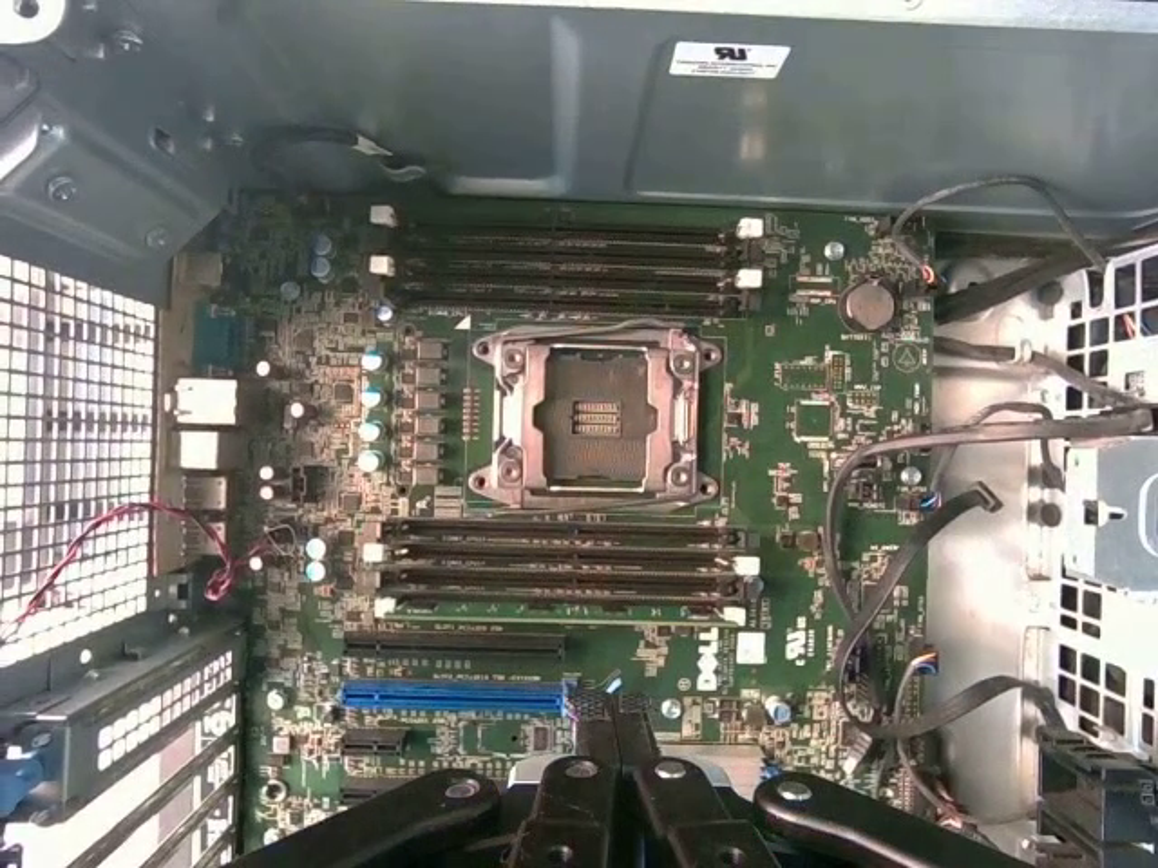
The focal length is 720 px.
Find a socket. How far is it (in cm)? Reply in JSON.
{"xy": [588, 416], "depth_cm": 29.9}
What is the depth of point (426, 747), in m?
0.300
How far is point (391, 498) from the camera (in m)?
0.300
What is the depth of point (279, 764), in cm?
29.8
